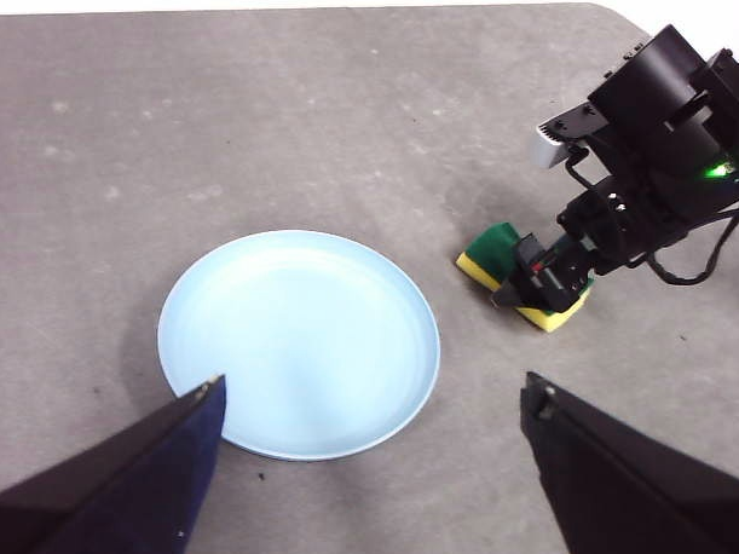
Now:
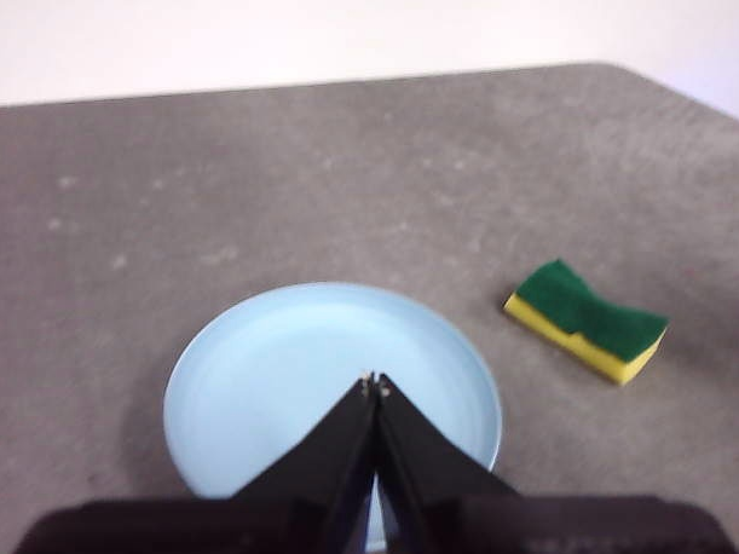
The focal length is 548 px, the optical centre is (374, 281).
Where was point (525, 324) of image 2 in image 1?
[474, 277]
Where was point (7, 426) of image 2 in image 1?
[22, 341]
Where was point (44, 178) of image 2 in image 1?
[36, 101]
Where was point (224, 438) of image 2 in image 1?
[208, 362]
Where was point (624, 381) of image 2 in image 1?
[548, 332]
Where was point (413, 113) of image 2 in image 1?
[399, 49]
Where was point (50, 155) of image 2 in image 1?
[41, 75]
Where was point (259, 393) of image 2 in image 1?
[238, 325]
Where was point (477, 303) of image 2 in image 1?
[435, 254]
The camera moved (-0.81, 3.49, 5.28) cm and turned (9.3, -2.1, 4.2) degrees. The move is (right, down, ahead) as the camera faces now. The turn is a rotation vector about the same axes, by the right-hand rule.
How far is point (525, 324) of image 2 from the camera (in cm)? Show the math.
Same point in image 1: (474, 277)
Lens distortion: small
With the camera's turn undone = (474, 277) rotated by (-9.3, 2.1, -4.2) degrees = (499, 359)
Shift in y = 359 − 324 = 35 px
Pixels from centre = 359 − 281 = 78 px
Depth = (focal length × move down − pixels from centre × move ahead) ÷ shift = (548 × 3.49 − 78 × 5.28) ÷ 35 = (1912.52 − 411.84) ÷ 35 = 1500.68 ÷ 35 = 42.9 cm
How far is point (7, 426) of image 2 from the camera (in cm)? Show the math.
Same point in image 1: (22, 341)
Lens distortion: small
With the camera's turn undone = (22, 341) rotated by (-9.3, 2.1, -4.2) degrees = (47, 457)
Shift in x = 47 − 7 = 40 px
Pixels from centre = 47 − 374 = -327 px
Depth = (focal length × move right − pixels from centre × move ahead) ÷ shift = (548 × (-0.81) − (-327) × 5.28) ÷ 40 = (-443.88 − (-1726.56)) ÷ 40 = 1282.68 ÷ 40 = 32.1 cm
